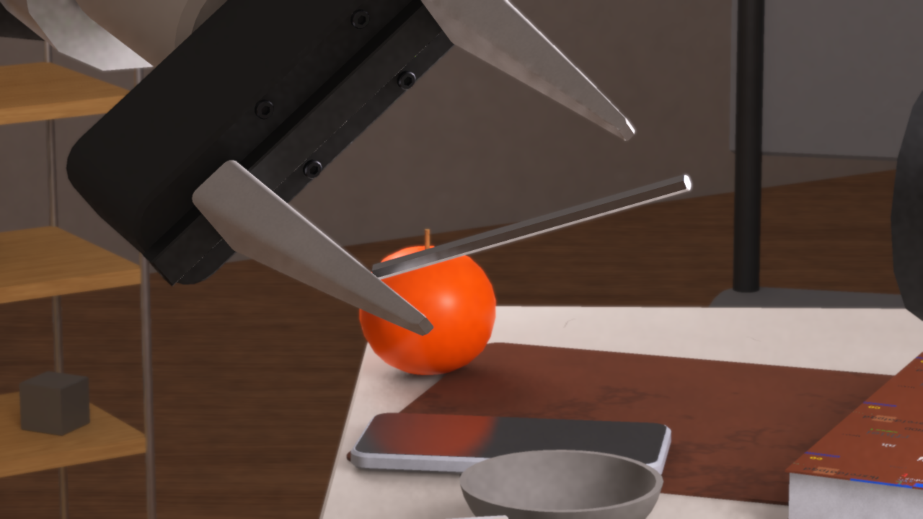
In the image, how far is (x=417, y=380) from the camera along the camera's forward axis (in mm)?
1535

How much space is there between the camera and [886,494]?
1282 mm

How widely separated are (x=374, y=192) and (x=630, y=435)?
3950mm

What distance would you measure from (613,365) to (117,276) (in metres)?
1.416

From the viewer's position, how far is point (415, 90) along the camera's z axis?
534.4 cm

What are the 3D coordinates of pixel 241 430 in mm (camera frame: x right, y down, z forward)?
(-310, 242, 4228)

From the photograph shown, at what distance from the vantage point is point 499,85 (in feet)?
17.829

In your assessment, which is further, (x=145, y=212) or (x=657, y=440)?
(x=657, y=440)

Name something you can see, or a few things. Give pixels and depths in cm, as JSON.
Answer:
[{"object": "phone", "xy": [495, 439], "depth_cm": 139.9}]

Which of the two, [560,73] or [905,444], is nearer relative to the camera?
[560,73]

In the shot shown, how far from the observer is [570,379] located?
1.529 metres

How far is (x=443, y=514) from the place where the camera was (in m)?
1.323

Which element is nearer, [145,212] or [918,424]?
[145,212]

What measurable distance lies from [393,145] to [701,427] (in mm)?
3916

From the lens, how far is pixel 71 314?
4867 millimetres

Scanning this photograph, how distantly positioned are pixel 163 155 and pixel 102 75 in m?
4.297

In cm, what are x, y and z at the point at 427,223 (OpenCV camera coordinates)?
(-6.2, -6.6, 541.3)

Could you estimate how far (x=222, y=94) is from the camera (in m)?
0.768
